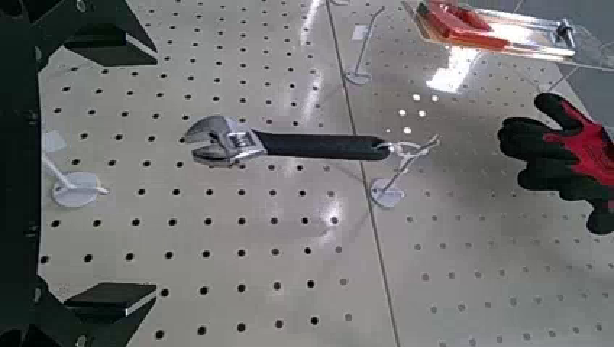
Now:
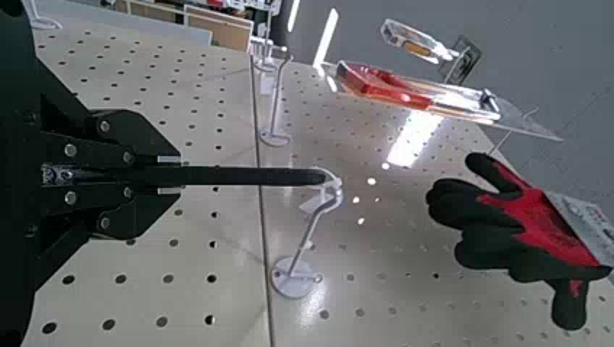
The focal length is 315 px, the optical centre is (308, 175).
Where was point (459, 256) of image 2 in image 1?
[522, 181]
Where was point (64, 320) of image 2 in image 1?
[248, 217]
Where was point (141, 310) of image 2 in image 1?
[290, 213]
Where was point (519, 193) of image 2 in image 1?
[580, 129]
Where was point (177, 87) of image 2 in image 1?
[269, 30]
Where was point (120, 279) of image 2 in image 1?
[272, 193]
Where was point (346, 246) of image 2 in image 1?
[423, 170]
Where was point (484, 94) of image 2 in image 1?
[562, 25]
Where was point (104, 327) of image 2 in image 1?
[271, 222]
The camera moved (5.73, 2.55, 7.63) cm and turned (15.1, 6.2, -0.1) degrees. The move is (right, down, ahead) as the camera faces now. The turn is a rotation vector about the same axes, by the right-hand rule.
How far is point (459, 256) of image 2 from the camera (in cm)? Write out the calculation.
Same point in image 1: (522, 181)
Lens distortion: small
Without the rotation = (522, 181) rotated by (-15.1, -6.2, 0.1) degrees = (482, 264)
Shift in x = 482 - 459 = 23 px
Pixels from centre = 482 - 308 = 174 px
Depth = (focal length * move right - pixels from centre * move ahead) / shift = (315 * 5.73 - 174 * 7.63) / 23 = (1804.95 - 1327.62) / 23 = 477.33 / 23 = 20.8 cm
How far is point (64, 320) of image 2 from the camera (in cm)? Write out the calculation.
Same point in image 1: (248, 217)
Lens distortion: small
Without the rotation = (248, 217) rotated by (-15.1, -6.2, 0.1) degrees = (205, 309)
Shift in x = 205 - 64 = 141 px
Pixels from centre = 205 - 308 = -103 px
Depth = (focal length * move right - pixels from centre * move ahead) / shift = (315 * 5.73 - (-103) * 7.63) / 141 = (1804.95 - (-785.89)) / 141 = 2590.84 / 141 = 18.4 cm
